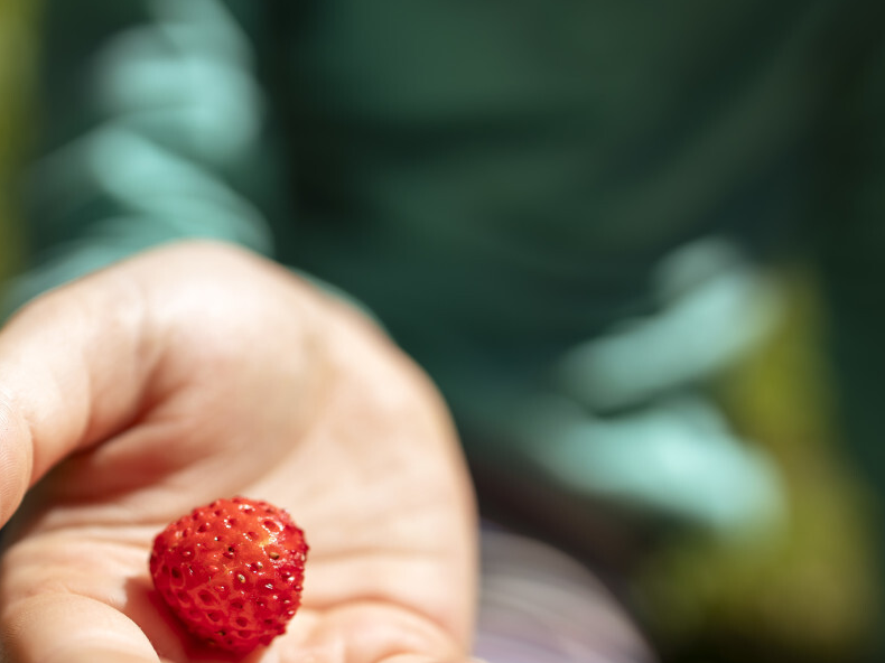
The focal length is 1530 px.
is the red strawberry located at <232, 573> closer than 0.095 meters to the camera
1. Yes
2. No
-> 2
what is distance of the spot at pixel <227, 534> to the camera
1. 0.560 meters
2. 0.165 meters
3. 0.372 meters
4. 0.248 meters
-> 2
Please report the distance between the lens and the spot at pixel <403, 578>.
1. 0.382 meters
2. 0.176 meters
-> 2
What's the length of the vector from the red strawberry located at <232, 573> to the spot at pixel <403, 578>?
1. 0.013 meters
2. 0.027 meters
-> 2
What depth would a depth sensor at the camera report for the spot at pixel <430, 520>?
1. 0.128 meters
2. 0.185 meters
3. 0.088 meters
4. 0.267 meters
-> 2
What depth would a depth sensor at the camera report for the spot at pixel <230, 475>?
1. 0.092 meters
2. 0.180 meters
3. 0.047 meters
4. 0.352 meters
-> 2
Tell me how far it is between the spot at pixel <230, 475> and the spot at pixel <430, 520>.
-> 0.025 meters.
